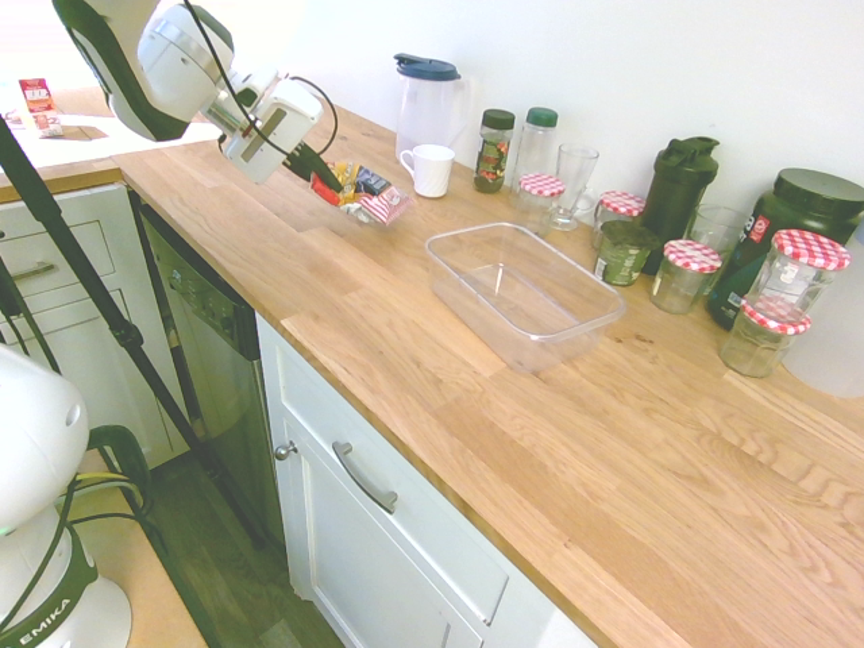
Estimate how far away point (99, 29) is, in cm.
50.0
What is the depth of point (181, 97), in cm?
66.4
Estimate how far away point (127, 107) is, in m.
0.63
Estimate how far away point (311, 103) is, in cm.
77.2
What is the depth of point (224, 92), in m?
0.76
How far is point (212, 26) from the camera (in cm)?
65.9
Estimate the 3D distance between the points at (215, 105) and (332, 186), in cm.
20.7
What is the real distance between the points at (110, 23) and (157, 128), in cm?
17.0
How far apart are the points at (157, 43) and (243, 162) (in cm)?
23.9
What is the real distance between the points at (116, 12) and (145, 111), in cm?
15.0
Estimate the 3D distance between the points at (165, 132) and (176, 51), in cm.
9.8
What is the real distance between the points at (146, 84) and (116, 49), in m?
0.08
